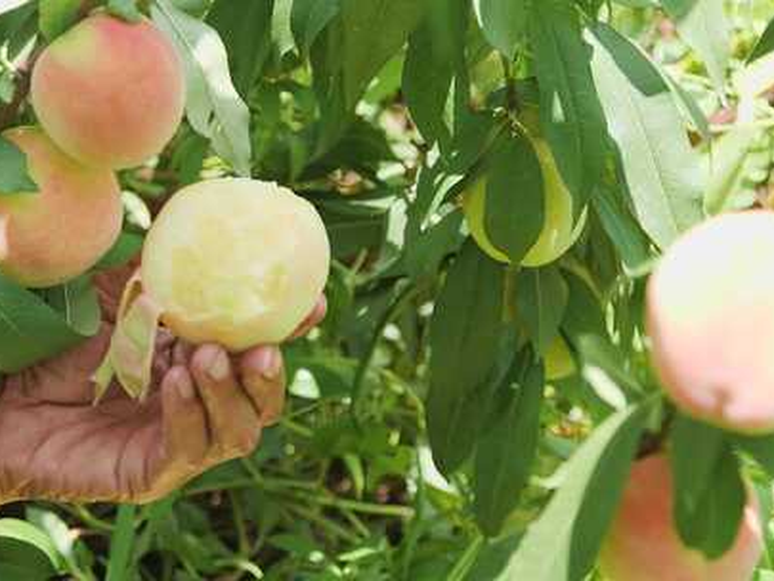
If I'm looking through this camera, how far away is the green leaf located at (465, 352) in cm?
116.4
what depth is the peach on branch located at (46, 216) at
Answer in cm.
105.4
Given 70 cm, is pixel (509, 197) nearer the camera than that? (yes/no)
No
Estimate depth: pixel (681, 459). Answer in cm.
80.9
